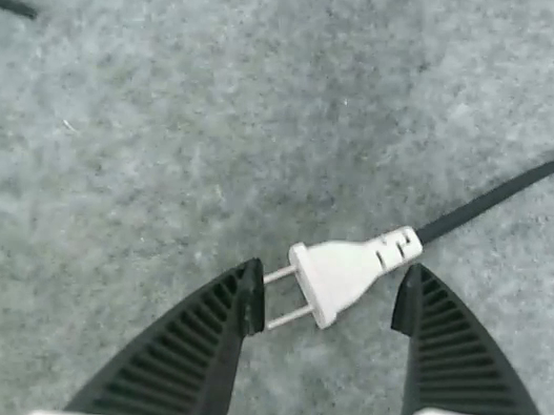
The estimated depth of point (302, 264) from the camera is 14.1cm.
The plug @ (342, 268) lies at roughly 14.2cm from the camera.
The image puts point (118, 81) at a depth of 16.5cm.
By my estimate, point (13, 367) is 15.4cm from the camera.
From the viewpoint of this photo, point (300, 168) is 15.9cm away.
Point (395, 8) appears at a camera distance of 16.6cm.
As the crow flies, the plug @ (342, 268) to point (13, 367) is 10.7cm.
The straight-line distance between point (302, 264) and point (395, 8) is 9.7cm.
